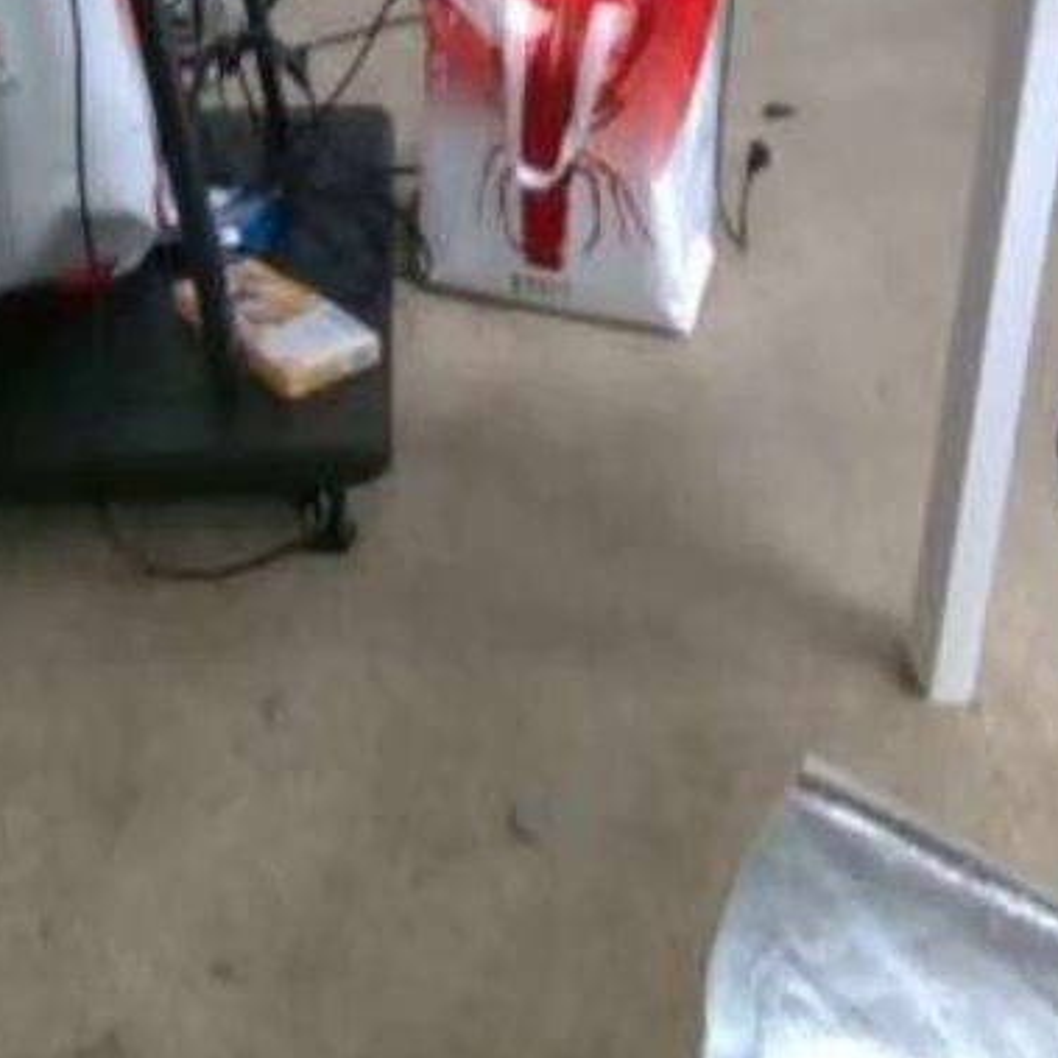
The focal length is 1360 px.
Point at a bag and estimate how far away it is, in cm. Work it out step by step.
Pixel: (573, 6)
Edges: (429, 97), (719, 114)
Size in pixels = √((719 − 429)² + (114 − 97)²) = 290 px
Actual size ≈ 27.4 cm
Distance = focal length × actual size / size in pixels = 1360 × 27.4 / 290 = 128.5 cm
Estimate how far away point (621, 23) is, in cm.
122.1
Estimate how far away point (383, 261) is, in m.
1.248
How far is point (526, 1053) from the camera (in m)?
0.684
